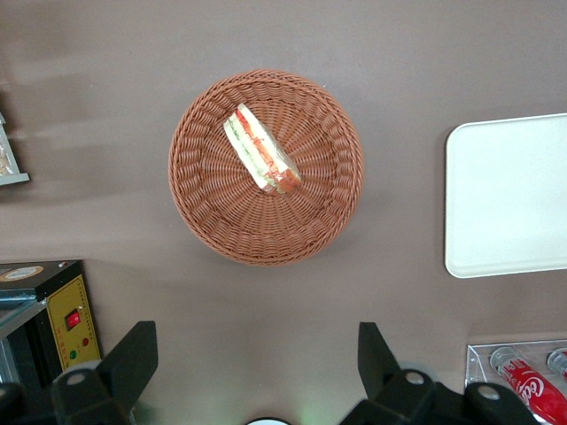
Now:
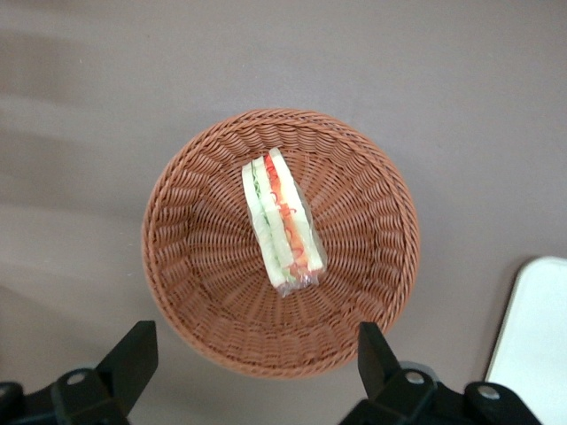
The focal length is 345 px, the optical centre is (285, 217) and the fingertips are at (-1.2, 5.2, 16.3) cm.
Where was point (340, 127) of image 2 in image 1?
[279, 74]
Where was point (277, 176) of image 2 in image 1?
[247, 121]
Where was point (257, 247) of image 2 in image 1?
[251, 177]
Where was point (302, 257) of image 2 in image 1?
[273, 166]
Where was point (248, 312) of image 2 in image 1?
[260, 227]
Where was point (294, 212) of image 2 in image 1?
[263, 141]
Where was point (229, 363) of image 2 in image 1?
[255, 261]
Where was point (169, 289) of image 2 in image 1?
[201, 223]
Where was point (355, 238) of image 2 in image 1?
[318, 151]
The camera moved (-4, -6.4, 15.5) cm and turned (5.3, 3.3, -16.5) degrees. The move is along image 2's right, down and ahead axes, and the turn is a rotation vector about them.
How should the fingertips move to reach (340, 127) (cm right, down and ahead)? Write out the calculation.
In image 1: (279, 74)
Lens distortion: small
Corrected for the turn = (279, 74) rotated by (-5.3, -3.3, 16.5) degrees = (295, 111)
Parallax in x = 295 - 340 = -45 px
Pixels from centre = 295 - 285 = 10 px
Depth = (focal length * move right - pixels from centre * move ahead) / parallax = (345 * (-4) - 10 * 15.5) / (-45) = (-1380 - 155) / (-45) = -1535 / (-45) = 34.1 cm
Right of the camera = (x - centre x) * depth / focal length = (340 - 285) * 34.1 / 345 = 5.4 cm
Down from the camera = (y - centre y) * depth / focal length = (127 - 217) * 34.1 / 345 = -8.9 cm
From the fingertips = (right, down, depth) - fingertips = (5.4, -8.9, 34.1) - (-1.2, 5.2, 16.3) = (6.6, -14.1, 17.8) cm
Would closing now pinch that exact spot? no
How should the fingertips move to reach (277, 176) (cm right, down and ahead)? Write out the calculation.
In image 1: (247, 121)
Lens distortion: small
Corrected for the turn = (247, 121) rotated by (-5.3, -3.3, 16.5) degrees = (252, 144)
Parallax in y = 144 - 176 = -32 px
Pixels from centre = 144 - 217 = -73 px
Depth = (focal length * move down - pixels from centre * move ahead) / parallax = (345 * (-6.4) - (-73) * 15.5) / (-32) = (-2208 - (-1131.5)) / (-32) = -1076.5 / (-32) = 33.6 cm
Right of the camera = (x - centre x) * depth / focal length = (277 - 285) * 33.6 / 345 = -0.8 cm
Down from the camera = (y - centre y) * depth / focal length = (176 - 217) * 33.6 / 345 = -4.0 cm
From the fingertips = (right, down, depth) - fingertips = (-0.8, -4.0, 33.6) - (-1.2, 5.2, 16.3) = (0.4, -9.2, 17.3) cm
Would closing now pinch that exact spot? no
